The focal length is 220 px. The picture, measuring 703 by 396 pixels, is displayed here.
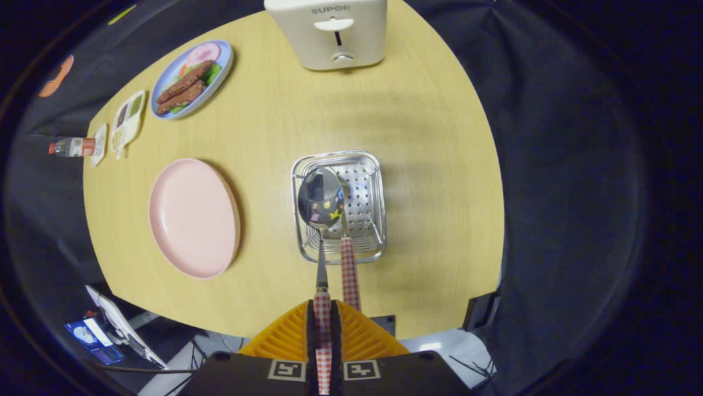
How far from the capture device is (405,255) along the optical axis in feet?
0.914

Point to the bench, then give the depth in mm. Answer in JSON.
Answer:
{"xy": [417, 132], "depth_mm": 271}

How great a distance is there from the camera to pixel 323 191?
160 mm

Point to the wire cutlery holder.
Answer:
[363,199]

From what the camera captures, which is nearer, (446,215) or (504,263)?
(446,215)

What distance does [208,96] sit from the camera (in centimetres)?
25.3

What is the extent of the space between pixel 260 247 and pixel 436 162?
27.9 centimetres

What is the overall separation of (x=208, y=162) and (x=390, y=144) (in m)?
0.271

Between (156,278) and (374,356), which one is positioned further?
(156,278)

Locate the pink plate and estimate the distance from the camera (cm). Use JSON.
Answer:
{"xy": [194, 218], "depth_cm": 27.7}

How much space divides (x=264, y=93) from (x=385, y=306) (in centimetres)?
41.2

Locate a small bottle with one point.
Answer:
[72, 146]

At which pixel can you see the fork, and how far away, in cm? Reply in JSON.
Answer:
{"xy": [349, 280], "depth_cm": 14.8}

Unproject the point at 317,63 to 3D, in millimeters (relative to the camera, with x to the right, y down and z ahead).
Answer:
(-39, -212, 237)

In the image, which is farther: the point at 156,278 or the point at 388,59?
the point at 156,278

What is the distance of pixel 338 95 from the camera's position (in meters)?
0.271

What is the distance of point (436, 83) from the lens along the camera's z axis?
0.264 metres

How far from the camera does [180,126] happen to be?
27.3 centimetres

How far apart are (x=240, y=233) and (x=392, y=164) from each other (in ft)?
0.790

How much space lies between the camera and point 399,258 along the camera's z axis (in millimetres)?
279

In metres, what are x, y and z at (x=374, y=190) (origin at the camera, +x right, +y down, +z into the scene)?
(0.029, -0.011, 0.272)

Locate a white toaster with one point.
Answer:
(327, 23)

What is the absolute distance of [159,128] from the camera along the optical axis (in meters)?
0.272
